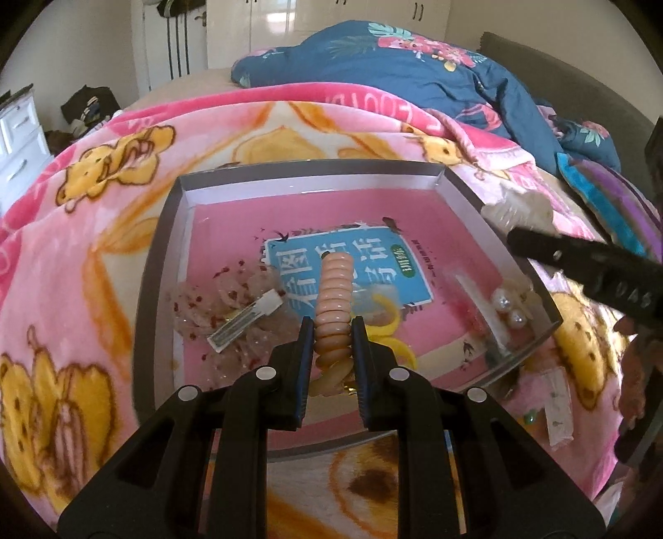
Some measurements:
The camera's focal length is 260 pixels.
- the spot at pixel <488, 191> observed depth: 314 mm
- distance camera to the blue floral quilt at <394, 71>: 378 mm
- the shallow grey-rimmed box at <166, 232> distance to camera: 171 mm
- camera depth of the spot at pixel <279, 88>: 396 mm
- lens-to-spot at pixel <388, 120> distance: 382 mm
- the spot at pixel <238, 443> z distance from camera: 48 mm
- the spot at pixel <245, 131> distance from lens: 349 mm
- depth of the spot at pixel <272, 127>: 363 mm
